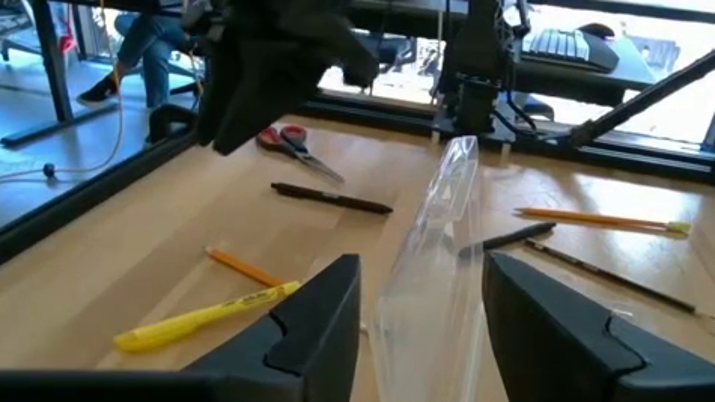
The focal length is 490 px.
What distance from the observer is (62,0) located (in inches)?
93.46

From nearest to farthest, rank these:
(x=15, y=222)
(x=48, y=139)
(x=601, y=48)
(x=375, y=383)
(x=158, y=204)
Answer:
1. (x=375, y=383)
2. (x=15, y=222)
3. (x=158, y=204)
4. (x=601, y=48)
5. (x=48, y=139)

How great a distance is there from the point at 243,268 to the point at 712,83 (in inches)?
28.03

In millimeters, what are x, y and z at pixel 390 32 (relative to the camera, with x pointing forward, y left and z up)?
(1130, -78, 395)

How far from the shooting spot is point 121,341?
0.347m

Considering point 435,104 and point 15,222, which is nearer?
point 15,222

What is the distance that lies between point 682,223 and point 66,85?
13.021 feet

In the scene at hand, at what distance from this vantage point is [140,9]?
2.295 metres

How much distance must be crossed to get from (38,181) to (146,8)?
1.114 meters

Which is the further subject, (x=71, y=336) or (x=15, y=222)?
(x=15, y=222)

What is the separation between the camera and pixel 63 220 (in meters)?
0.484

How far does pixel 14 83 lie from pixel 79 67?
57.3 cm

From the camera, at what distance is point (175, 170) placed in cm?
60.6

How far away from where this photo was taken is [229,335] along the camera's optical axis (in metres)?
0.368

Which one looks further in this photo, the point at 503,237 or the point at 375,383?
the point at 503,237

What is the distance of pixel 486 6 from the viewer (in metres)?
0.632

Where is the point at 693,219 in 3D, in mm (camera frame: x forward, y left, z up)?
(596, -423, -23)

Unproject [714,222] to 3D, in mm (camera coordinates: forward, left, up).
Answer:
(592, -447, -27)

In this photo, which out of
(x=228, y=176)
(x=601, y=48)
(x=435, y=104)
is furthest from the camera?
(x=601, y=48)

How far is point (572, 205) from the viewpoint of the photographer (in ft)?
1.983

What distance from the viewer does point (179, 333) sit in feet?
1.188

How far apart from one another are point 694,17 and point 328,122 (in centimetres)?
289.3

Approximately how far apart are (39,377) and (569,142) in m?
0.783
